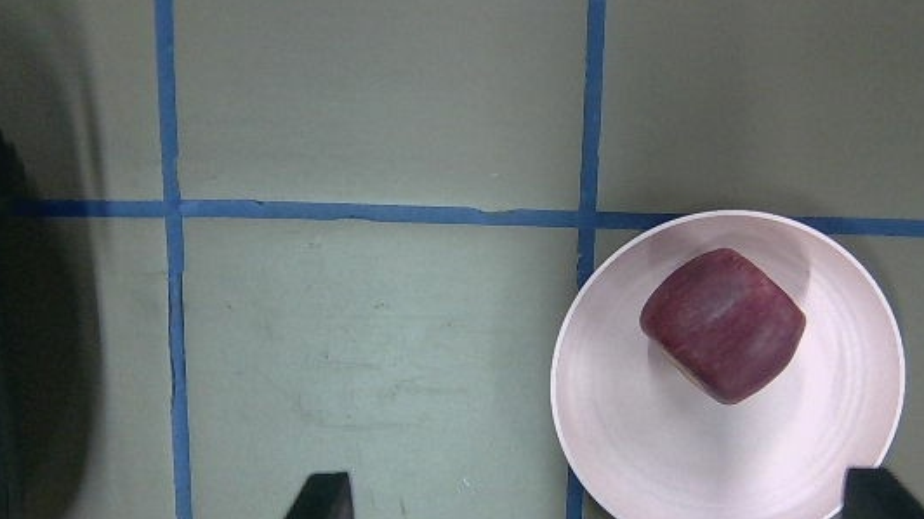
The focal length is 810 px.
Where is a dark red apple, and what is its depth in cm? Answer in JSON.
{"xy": [725, 323], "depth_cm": 40.3}
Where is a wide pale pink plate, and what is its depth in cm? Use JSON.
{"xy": [699, 473], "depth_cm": 48.9}
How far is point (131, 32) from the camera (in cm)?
45.5
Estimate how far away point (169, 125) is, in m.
0.464
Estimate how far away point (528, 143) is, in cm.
46.3
